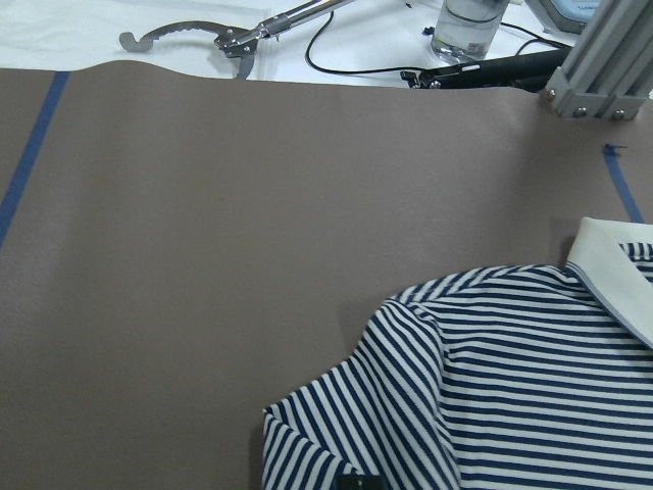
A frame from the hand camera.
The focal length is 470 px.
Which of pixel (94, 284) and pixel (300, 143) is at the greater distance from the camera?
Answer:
pixel (300, 143)
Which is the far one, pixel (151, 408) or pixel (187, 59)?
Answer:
pixel (187, 59)
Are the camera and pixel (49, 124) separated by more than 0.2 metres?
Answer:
Yes.
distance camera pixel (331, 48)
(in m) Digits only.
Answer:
0.565
